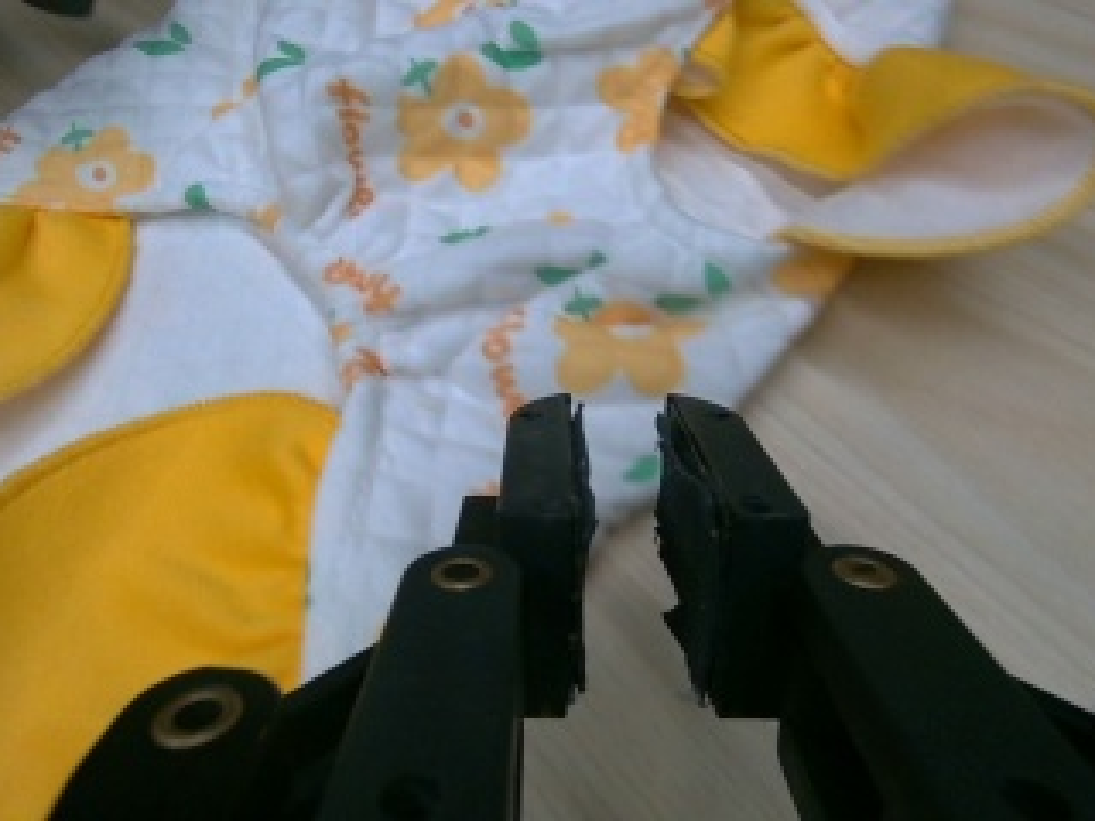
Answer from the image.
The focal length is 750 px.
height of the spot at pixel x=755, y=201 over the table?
0.000 m
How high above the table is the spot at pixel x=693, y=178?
0.000 m
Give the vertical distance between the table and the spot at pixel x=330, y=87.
0.023 m
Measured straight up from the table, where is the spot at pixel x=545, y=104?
0.018 m
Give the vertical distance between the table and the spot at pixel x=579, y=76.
0.020 m
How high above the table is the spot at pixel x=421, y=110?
0.018 m
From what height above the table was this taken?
0.131 m
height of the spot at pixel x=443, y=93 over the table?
0.020 m
